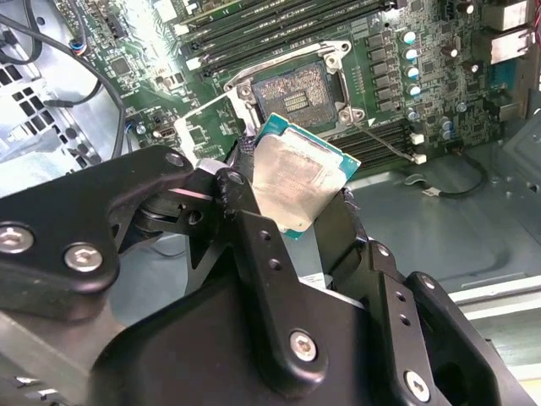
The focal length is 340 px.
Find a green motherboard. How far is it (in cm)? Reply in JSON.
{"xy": [414, 72], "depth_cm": 25.2}
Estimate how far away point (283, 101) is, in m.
0.273
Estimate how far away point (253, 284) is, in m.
0.072
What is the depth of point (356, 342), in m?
0.079
